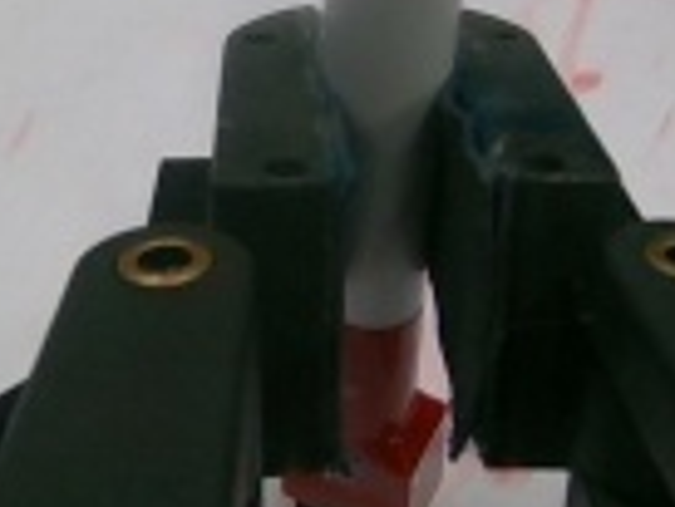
[request] Where along the depth axis is the point at (445, 470), counting from the camera in cm?
[reply] 14.1 centimetres
[request] Where along the depth axis is the point at (371, 248), counting from the camera in cm?
[reply] 10.3 centimetres
[request] Where along the depth axis is the point at (603, 233), counting from the camera in cm?
[reply] 8.2 centimetres
